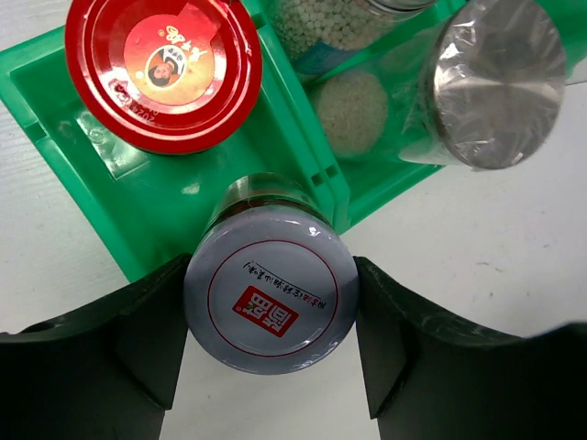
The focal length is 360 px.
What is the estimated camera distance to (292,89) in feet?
0.640

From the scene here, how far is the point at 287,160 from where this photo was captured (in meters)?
0.220

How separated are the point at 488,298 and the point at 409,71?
301 millimetres

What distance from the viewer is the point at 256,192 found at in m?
0.137

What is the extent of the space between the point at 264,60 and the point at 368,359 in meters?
0.154

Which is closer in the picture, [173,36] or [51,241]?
[173,36]

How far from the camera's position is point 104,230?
180 millimetres

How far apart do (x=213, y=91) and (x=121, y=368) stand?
0.314ft

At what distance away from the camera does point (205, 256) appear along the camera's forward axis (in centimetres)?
11.3

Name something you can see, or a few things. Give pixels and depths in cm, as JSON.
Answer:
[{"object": "green tray", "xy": [55, 101], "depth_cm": 17.0}, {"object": "red-marked lid", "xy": [271, 295], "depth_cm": 11.7}, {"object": "dark red-capped bottle", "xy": [163, 69], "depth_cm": 12.4}]

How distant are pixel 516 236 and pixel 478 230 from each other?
51 millimetres

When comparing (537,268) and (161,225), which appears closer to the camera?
(161,225)

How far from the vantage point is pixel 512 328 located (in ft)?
1.251

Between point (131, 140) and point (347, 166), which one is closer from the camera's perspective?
point (131, 140)

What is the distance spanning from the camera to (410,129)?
15.7 cm

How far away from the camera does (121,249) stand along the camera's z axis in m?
0.184

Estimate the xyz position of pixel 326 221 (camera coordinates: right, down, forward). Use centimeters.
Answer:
(1.4, -0.1, 12.6)

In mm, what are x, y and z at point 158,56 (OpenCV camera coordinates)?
(-44, -58, 123)
